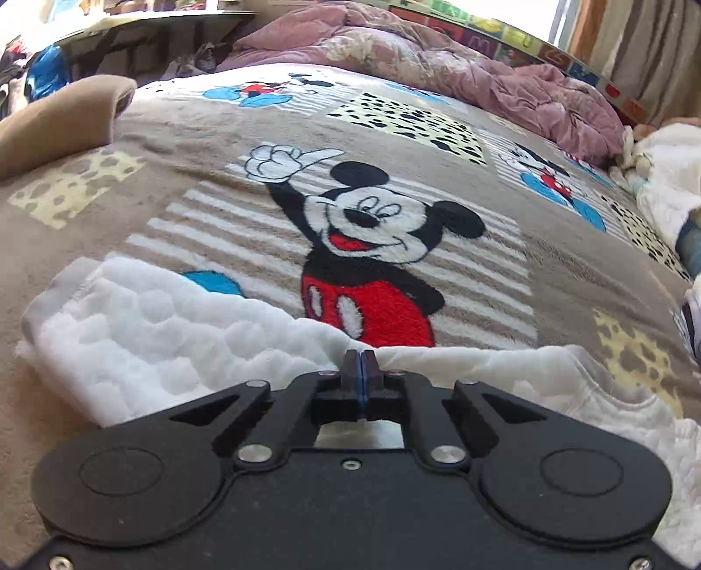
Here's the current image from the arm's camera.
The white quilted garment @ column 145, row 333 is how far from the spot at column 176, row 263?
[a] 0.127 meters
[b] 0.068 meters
b
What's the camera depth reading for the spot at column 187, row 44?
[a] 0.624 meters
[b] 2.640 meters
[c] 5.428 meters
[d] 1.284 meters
d
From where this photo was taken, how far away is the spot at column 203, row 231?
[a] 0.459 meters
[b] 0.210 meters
b
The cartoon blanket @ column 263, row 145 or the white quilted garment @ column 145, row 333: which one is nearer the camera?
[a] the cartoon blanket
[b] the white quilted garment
b
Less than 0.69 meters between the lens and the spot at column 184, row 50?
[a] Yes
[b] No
b
